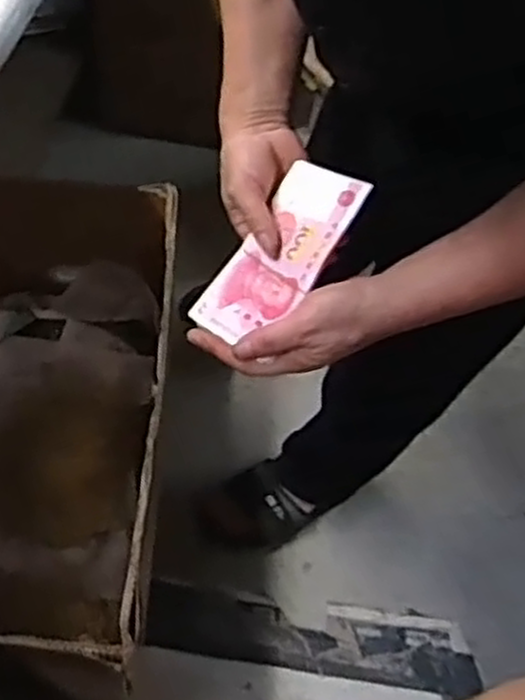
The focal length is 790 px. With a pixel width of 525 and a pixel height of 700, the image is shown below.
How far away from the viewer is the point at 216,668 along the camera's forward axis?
113.6cm

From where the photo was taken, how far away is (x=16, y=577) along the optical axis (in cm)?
107.0

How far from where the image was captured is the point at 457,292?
0.588 metres

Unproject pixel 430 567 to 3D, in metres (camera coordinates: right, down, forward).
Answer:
(0.234, 0.314, 1.286)

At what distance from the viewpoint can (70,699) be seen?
3.214 feet

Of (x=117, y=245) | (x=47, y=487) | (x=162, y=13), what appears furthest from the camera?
(x=162, y=13)

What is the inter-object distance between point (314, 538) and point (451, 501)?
22.8cm

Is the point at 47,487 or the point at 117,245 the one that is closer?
the point at 47,487

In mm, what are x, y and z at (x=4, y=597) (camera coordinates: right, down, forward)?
(-346, 326, 1041)

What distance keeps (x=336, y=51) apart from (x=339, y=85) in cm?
2.9

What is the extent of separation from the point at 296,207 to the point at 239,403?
75.4 centimetres

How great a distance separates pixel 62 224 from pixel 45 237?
38mm

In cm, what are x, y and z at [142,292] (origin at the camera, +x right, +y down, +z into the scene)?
(-19.2, -9.2, 122.1)

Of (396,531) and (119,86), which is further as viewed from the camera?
(119,86)

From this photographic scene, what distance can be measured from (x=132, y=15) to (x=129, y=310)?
63.9 cm

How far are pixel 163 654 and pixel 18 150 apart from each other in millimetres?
881

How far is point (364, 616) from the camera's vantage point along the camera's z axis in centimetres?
123.5

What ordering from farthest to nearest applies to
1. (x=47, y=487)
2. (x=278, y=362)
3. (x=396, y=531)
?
(x=396, y=531) → (x=47, y=487) → (x=278, y=362)

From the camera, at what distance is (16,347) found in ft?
3.898

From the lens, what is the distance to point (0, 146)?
1.347 meters

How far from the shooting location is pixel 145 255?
117.9cm

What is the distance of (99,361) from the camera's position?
118.1 centimetres

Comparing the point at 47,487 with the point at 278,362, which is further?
the point at 47,487
